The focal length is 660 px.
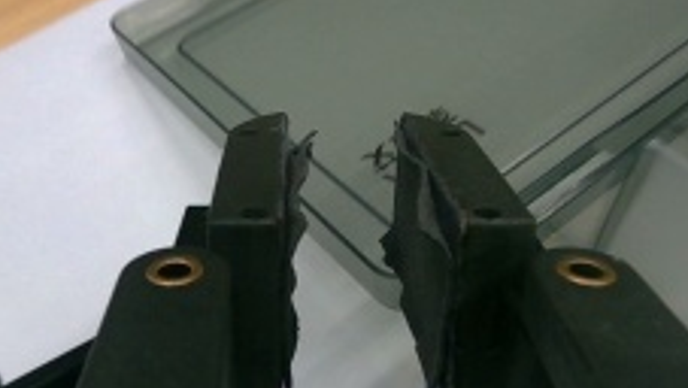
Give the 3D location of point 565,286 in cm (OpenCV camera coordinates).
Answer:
(2.4, 1.0, 7.4)

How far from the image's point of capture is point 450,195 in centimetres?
9.0

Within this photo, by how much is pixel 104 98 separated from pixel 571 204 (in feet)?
0.46

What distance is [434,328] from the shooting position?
0.09m

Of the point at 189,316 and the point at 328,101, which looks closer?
the point at 189,316

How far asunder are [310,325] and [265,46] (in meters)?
0.09

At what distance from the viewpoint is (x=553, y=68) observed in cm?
19.0

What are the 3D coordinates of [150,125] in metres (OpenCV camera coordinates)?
(-0.056, -0.020, 0.187)

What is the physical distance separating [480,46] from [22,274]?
0.14 metres

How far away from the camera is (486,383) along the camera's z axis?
0.290 feet

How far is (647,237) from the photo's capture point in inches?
5.23

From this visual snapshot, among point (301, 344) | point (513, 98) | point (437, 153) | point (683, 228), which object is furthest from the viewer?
point (513, 98)

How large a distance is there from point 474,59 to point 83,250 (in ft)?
0.40

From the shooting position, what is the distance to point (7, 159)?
0.595 ft

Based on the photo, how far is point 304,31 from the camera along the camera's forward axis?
0.667ft

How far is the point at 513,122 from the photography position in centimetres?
17.6

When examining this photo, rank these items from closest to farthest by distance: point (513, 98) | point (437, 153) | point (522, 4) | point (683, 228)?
point (437, 153)
point (683, 228)
point (513, 98)
point (522, 4)

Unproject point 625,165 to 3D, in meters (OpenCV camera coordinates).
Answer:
(0.050, -0.005, 0.120)

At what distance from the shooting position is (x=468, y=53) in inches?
7.71

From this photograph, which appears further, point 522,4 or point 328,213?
point 522,4

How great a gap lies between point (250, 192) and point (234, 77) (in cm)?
11.0

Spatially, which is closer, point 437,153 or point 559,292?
point 559,292
